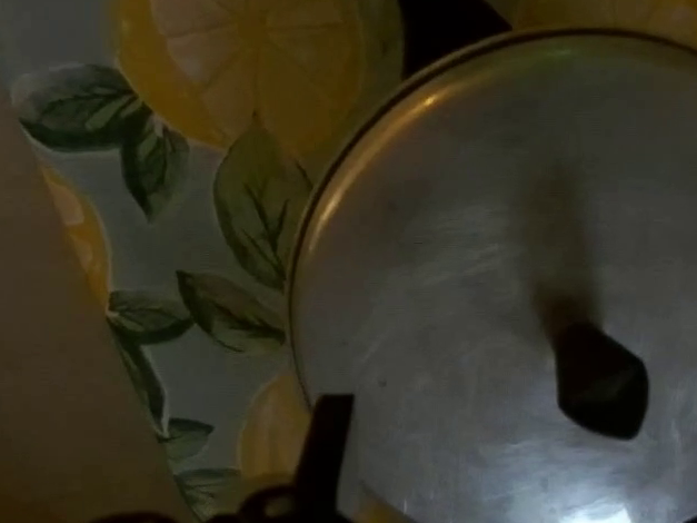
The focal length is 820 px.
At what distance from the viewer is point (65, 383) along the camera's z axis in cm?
114.6

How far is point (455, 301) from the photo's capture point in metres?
0.214

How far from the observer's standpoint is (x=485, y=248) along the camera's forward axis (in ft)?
0.683

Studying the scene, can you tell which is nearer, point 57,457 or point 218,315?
point 218,315

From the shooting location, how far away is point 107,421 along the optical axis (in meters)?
1.166

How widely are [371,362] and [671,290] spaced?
8.3cm

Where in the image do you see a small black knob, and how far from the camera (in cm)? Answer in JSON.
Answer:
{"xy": [605, 382], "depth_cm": 18.5}

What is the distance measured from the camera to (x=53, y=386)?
1.148 metres

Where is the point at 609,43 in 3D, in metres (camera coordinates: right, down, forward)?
(0.062, -0.052, 0.193)

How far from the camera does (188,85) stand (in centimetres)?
26.8

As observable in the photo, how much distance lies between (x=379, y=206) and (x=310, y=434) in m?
0.082

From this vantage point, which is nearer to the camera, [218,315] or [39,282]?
[218,315]

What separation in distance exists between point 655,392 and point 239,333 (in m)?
0.147

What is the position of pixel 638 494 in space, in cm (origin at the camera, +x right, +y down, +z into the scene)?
(8.8, 7.0, 23.5)

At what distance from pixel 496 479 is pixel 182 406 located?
0.128 m

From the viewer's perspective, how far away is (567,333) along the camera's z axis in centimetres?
21.2

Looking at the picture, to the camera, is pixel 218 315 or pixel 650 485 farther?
pixel 218 315

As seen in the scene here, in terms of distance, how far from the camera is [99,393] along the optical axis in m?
1.151
